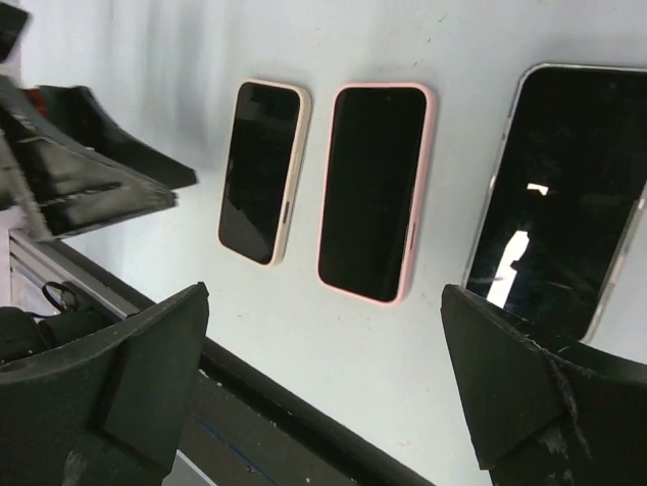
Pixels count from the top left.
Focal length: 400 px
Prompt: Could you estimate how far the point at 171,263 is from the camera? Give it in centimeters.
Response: The point at 171,263 sits about 43.8 centimeters away.

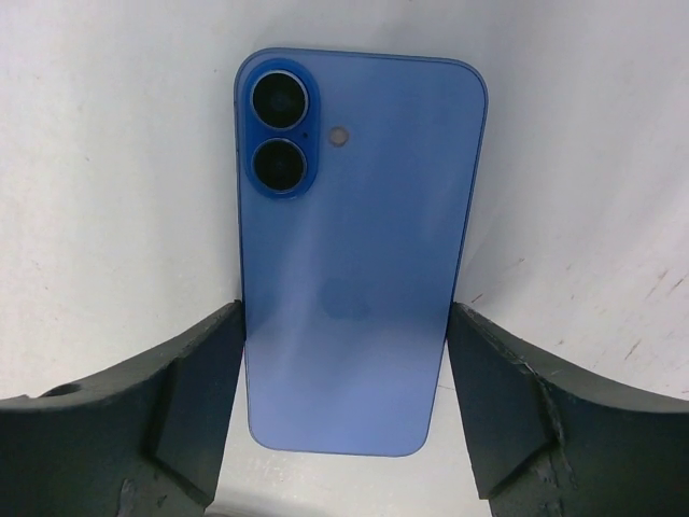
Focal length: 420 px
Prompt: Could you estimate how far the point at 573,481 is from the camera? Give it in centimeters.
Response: The point at 573,481 sits about 6.7 centimeters away.

